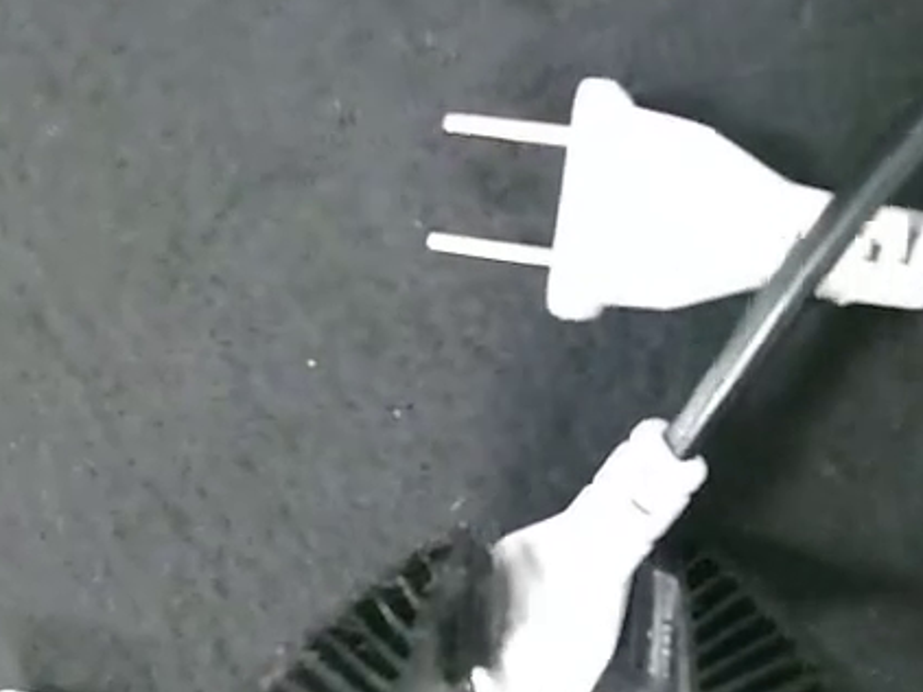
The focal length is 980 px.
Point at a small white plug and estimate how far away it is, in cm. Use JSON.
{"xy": [567, 568], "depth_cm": 11.2}
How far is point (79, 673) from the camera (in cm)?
15.4
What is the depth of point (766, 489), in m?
0.109
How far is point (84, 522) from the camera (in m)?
0.145
